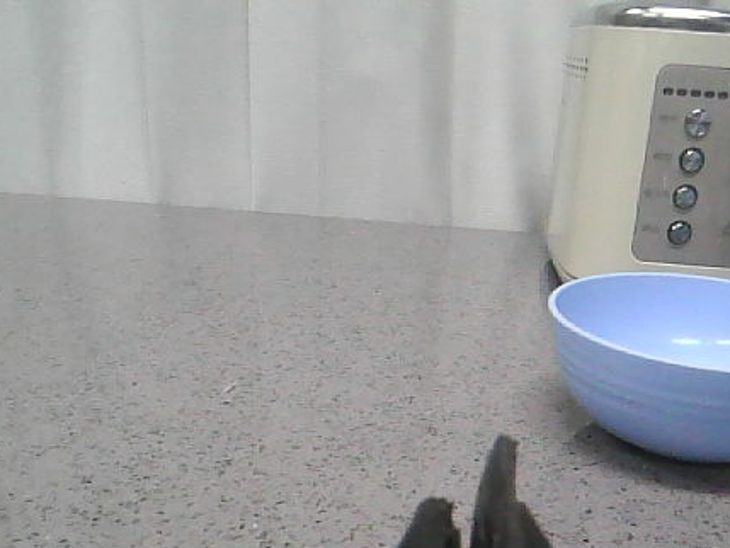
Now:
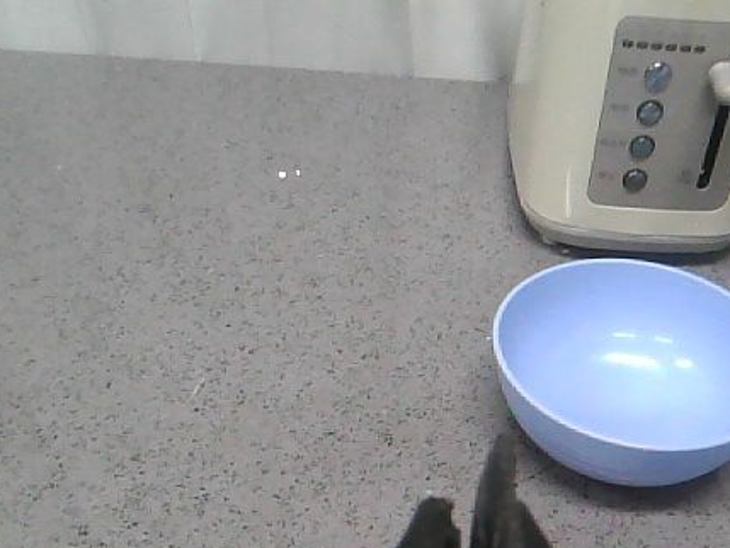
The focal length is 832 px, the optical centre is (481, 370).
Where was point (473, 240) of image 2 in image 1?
[515, 312]
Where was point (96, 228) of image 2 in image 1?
[137, 290]
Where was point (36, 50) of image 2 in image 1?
[102, 198]
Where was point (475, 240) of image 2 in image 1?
[516, 313]
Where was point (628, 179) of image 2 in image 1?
[673, 232]
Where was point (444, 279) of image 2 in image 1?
[487, 334]
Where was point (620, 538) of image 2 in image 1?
[702, 512]
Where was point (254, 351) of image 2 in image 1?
[288, 367]
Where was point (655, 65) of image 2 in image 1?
[695, 111]
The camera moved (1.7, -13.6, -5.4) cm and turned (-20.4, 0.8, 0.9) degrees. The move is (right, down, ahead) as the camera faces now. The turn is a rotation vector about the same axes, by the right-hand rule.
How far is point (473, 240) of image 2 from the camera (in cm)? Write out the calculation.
Match in image 1: (515, 312)
Lens distortion: small
Without the rotation = (515, 312) rotated by (20.4, -0.8, -0.9) degrees = (502, -8)
Disparity in y = -8 - 240 = -248 px
Pixels from centre = -8 - 370 = -378 px
Depth = (focal length * move down - pixels from centre * move ahead) / disparity = (832 * (-13.6) - (-378) * (-5.4)) / (-248) = (-11315.2 - 2041.2) / (-248) = -13356.4 / (-248) = 53.9 cm
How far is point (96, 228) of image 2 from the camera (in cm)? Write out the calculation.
Match in image 1: (137, 290)
Lens distortion: small
Without the rotation = (137, 290) rotated by (20.4, -0.8, -0.9) degrees = (82, -29)
Disparity in y = -29 - 228 = -257 px
Pixels from centre = -29 - 370 = -399 px
Depth = (focal length * move down - pixels from centre * move ahead) / disparity = (832 * (-13.6) - (-399) * (-5.4)) / (-257) = (-11315.2 - 2154.6) / (-257) = -13469.8 / (-257) = 52.4 cm
